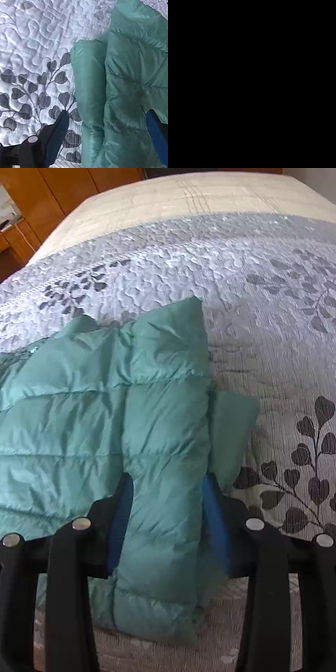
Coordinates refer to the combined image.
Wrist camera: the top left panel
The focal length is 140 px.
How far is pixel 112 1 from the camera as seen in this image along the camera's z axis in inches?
10.26

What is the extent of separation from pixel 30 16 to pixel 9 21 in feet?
0.141

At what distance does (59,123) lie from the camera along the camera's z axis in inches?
3.69

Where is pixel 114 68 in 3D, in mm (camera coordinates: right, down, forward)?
(33, -17, 147)

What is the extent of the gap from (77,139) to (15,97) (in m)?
0.118

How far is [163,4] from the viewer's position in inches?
11.01

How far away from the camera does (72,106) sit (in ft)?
0.695

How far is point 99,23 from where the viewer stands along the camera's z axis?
9.84 inches

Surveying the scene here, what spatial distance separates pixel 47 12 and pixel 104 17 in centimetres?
11.8

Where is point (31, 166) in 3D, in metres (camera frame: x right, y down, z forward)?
(-0.028, 0.042, 0.056)

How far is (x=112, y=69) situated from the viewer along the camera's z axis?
14.7cm

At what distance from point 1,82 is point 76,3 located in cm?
21.1

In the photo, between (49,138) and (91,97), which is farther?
(91,97)

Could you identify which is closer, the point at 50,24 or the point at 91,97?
the point at 91,97

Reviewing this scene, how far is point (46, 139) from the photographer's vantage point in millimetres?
77

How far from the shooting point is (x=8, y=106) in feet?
0.627

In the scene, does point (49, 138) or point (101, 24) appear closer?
point (49, 138)

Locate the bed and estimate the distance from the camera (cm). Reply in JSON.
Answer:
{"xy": [18, 24], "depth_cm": 21.3}
